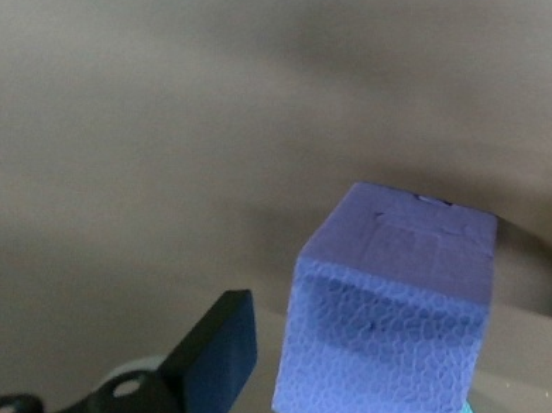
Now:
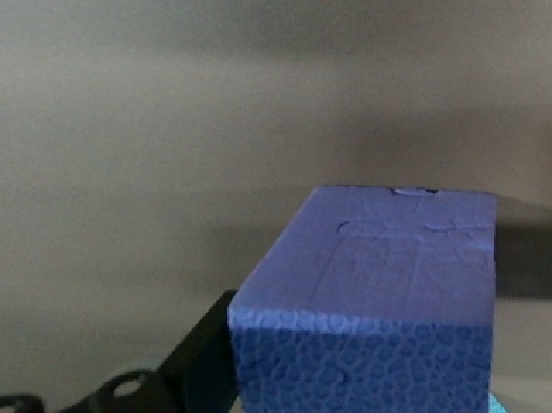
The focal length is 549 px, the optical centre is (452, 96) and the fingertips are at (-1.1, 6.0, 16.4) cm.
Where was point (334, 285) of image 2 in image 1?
[376, 256]
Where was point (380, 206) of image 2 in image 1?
[408, 206]
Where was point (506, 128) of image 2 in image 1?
[509, 166]
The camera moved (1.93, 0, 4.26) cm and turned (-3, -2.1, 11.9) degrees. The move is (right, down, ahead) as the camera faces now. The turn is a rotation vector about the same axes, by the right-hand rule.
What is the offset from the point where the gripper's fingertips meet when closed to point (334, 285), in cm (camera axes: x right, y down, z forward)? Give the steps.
Same point in image 1: (376, 256)
Lens distortion: small
With the camera's turn undone = (376, 256) rotated by (3, 2.1, -11.9) degrees = (428, 235)
Shift in x = 428 − 334 = 94 px
Pixels from centre = 428 − 452 = -24 px
Depth = (focal length × move right − pixels from centre × move ahead) ÷ shift = (549 × 1.93 − (-24) × 4.26) ÷ 94 = (1059.57 − (-102.24)) ÷ 94 = 1161.81 ÷ 94 = 12.4 cm
Right of the camera = (x − centre x) × depth ÷ focal length = (334 − 452) × 12.4 ÷ 549 = -2.7 cm
Down from the camera = (y − centre y) × depth ÷ focal length = (285 − 96) × 12.4 ÷ 549 = 4.3 cm
Offset = (right, down, depth) − fingertips = (-2.7, 4.3, 12.4) − (-1.1, 6.0, 16.4) = (-1.6, -1.7, -4.0) cm
Would the fingertips close on that exact spot? no
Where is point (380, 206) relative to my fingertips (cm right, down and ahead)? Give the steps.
Same point in image 1: (408, 206)
Lens distortion: small
With the camera's turn undone = (408, 206) rotated by (3, 2.1, -11.9) degrees = (449, 181)
Shift in x = 449 − 380 = 69 px
Pixels from centre = 449 − 452 = -3 px
Depth = (focal length × move right − pixels from centre × move ahead) ÷ shift = (549 × 1.93 − (-3) × 4.26) ÷ 69 = (1059.57 − (-12.78)) ÷ 69 = 1072.35 ÷ 69 = 15.5 cm
Right of the camera = (x − centre x) × depth ÷ focal length = (380 − 452) × 15.5 ÷ 549 = -2.0 cm
Down from the camera = (y − centre y) × depth ÷ focal length = (206 − 96) × 15.5 ÷ 549 = 3.1 cm
Offset = (right, down, depth) − fingertips = (-2.0, 3.1, 15.5) − (-1.1, 6.0, 16.4) = (-0.9, -2.9, -0.9) cm
Would the fingertips close on that exact spot? no
